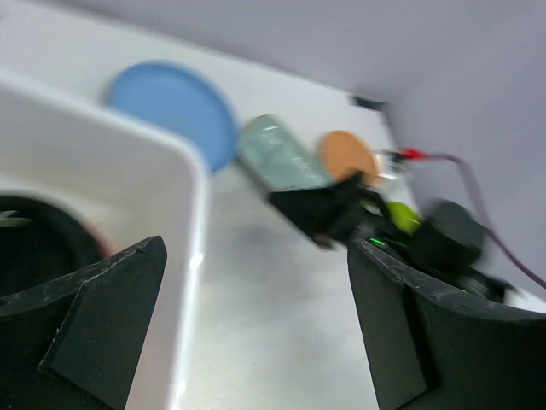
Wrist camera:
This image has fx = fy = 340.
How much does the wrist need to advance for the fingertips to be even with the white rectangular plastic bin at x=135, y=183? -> 165 millimeters.
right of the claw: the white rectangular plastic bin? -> No.
